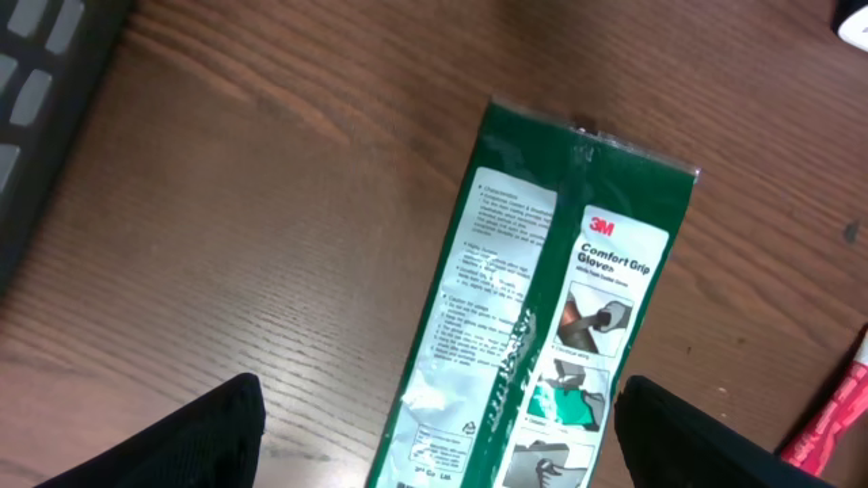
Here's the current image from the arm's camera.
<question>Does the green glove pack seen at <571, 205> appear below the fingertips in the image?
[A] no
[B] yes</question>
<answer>[A]</answer>
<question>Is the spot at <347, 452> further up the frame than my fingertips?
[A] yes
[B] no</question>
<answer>[B]</answer>
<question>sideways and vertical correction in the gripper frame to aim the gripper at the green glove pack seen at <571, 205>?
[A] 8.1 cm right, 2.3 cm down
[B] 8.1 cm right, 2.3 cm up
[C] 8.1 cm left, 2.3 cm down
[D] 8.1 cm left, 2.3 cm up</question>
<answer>[A]</answer>
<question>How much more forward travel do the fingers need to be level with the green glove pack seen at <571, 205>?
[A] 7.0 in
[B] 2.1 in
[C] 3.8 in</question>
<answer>[A]</answer>
